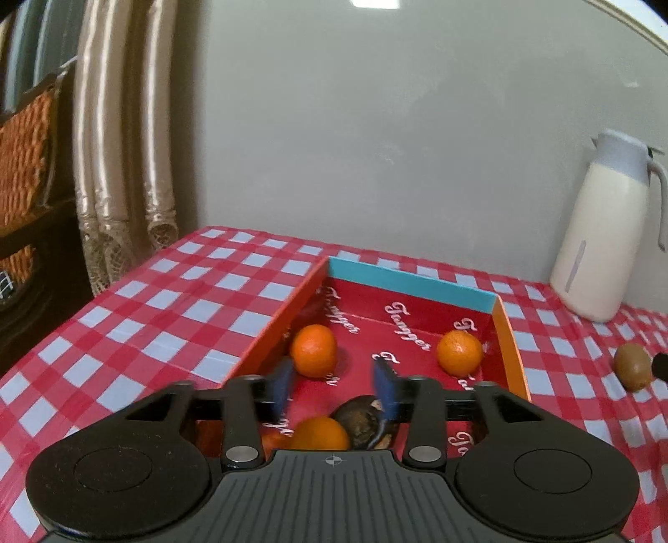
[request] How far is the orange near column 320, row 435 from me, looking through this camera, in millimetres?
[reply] About 147 mm from the camera.
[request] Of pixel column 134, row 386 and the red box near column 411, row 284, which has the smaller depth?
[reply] Going with pixel column 134, row 386.
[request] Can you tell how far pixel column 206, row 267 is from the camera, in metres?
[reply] 0.364 m.
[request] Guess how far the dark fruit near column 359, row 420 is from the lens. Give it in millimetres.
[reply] Approximately 164 mm.
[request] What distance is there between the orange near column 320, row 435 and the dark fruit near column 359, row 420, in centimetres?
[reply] Around 2.7 cm.
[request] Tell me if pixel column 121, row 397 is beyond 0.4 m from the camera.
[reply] nope
